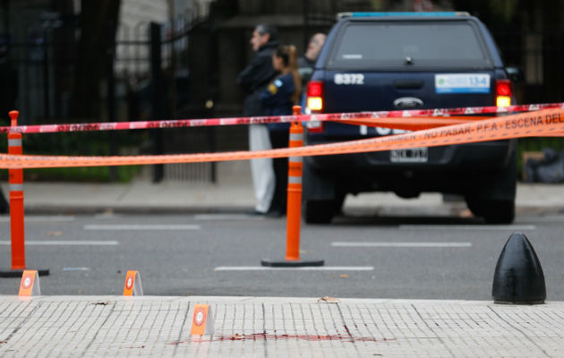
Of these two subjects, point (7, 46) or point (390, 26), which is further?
point (7, 46)

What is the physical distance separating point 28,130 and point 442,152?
5.91 metres

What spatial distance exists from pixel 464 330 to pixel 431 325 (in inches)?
13.0

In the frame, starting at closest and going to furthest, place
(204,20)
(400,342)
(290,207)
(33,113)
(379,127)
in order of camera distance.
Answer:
1. (400,342)
2. (290,207)
3. (379,127)
4. (204,20)
5. (33,113)

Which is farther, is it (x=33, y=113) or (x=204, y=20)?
(x=33, y=113)

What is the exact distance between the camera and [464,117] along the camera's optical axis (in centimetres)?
2006

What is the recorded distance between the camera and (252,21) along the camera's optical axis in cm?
4187

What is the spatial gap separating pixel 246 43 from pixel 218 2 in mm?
1978

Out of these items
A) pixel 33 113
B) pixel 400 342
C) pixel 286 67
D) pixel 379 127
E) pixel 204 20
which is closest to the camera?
pixel 400 342

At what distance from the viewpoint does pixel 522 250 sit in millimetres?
12836

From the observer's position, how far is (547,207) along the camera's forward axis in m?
25.6

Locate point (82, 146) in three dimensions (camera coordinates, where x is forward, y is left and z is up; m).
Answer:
(33.31, 2.87, 0.47)

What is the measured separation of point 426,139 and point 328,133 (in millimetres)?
5994

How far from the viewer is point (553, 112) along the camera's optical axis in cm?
1326

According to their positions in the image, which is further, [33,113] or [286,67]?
[33,113]

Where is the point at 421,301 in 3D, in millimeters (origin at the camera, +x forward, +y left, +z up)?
(12984, -782, -686)

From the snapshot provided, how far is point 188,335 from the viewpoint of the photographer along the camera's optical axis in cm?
1105

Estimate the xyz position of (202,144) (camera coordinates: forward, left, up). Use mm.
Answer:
(34437, 1180, 513)

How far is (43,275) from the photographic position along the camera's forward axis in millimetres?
16484

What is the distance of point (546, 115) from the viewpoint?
13336 millimetres

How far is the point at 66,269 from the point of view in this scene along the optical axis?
1716 centimetres

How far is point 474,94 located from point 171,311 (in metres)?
9.13

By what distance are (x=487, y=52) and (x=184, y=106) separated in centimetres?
1521
